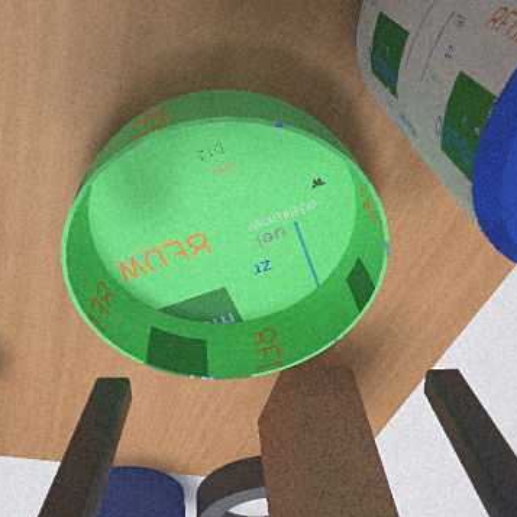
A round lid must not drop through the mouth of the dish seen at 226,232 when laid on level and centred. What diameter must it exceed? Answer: 12.9 cm
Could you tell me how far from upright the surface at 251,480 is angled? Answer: 0°
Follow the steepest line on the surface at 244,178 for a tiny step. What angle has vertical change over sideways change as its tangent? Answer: 0°
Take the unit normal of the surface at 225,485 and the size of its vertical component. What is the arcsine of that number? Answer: 0°
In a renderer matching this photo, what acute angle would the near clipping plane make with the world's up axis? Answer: 53°
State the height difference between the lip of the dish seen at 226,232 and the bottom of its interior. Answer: 3.5 cm
